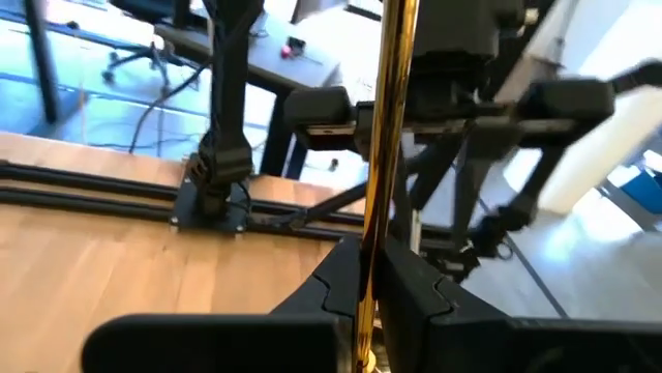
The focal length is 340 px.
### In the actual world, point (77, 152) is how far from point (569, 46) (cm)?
375.1cm.

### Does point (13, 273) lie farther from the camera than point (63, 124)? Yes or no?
No.

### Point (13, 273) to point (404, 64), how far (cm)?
58.1cm.

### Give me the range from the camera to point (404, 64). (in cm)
7.6cm.

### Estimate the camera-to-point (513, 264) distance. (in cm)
217.2cm.

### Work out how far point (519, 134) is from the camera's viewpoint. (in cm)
19.8cm.

